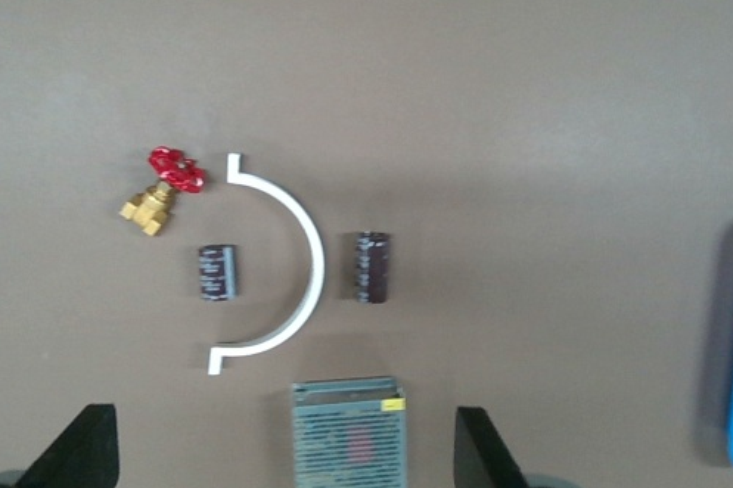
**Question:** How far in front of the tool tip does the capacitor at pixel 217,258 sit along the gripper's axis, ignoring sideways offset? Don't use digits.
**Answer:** thirty-three centimetres

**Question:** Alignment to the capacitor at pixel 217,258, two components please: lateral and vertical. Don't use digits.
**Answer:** eight centimetres left, then zero centimetres up

